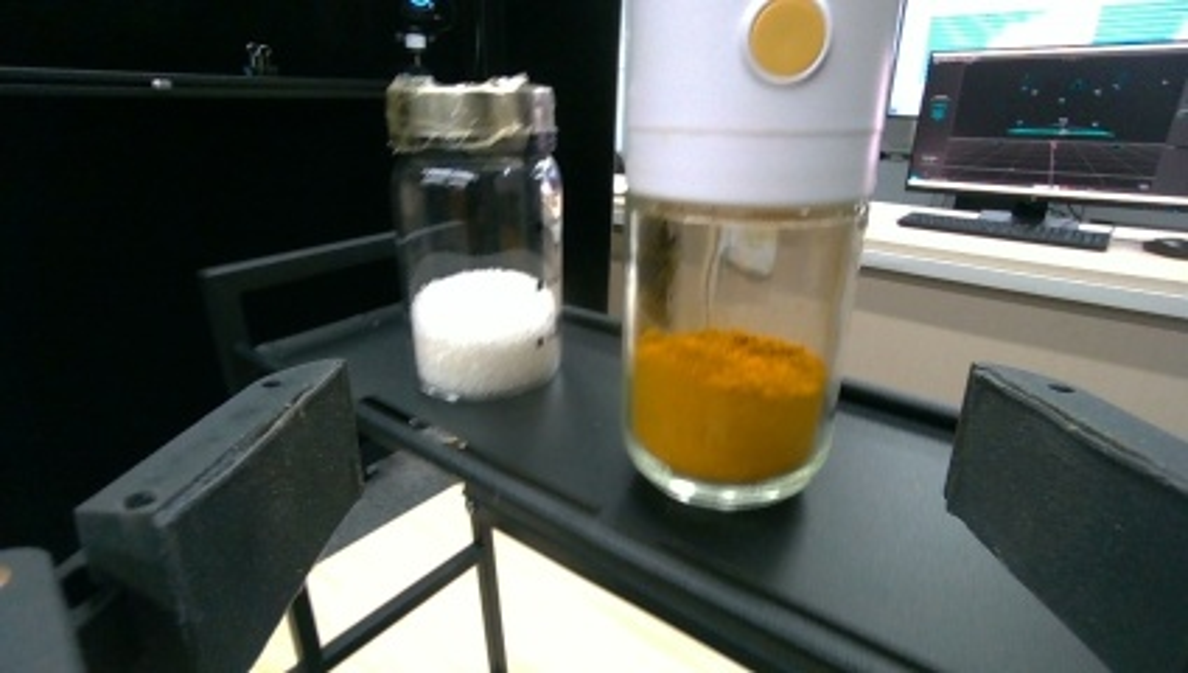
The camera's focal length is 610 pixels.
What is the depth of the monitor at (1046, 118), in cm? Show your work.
True size ≈ 38.4 cm
Opposite edges: (1046, 46), (1046, 200)
Size in pixels = 200 - 46 = 154 px
Depth = focal length * true size / size in pixels = 610 * 38.4 / 154 = 152.1 cm
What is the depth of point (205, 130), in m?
1.115
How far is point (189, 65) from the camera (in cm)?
108.4
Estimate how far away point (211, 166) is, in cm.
112.8
